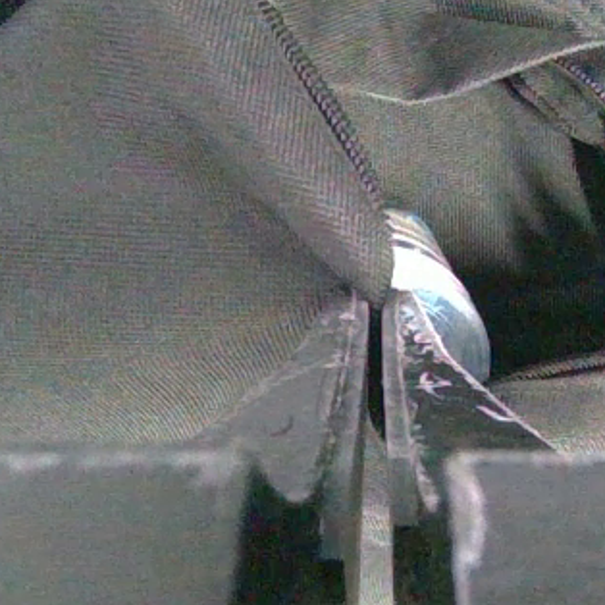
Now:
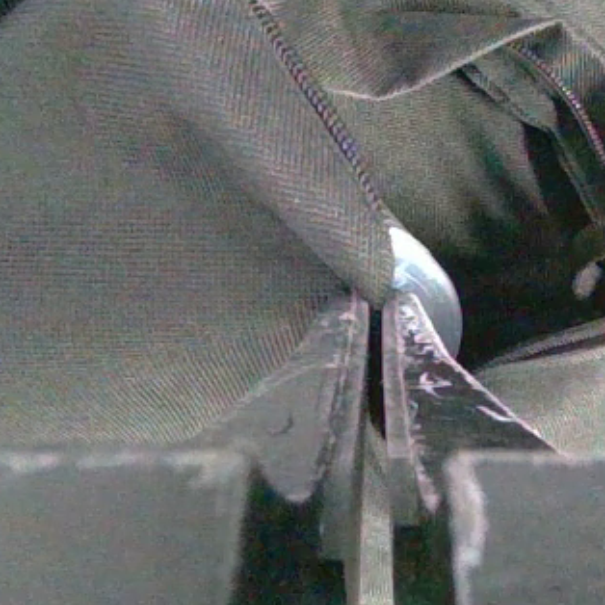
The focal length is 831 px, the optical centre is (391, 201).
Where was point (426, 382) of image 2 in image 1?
on the gripper
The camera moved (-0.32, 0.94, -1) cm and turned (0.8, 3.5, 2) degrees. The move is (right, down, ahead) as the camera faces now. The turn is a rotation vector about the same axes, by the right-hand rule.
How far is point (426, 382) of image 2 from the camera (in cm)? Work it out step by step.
In image 1: it moves with the camera, so can't triangulate
Depth ≈ 9.6 cm
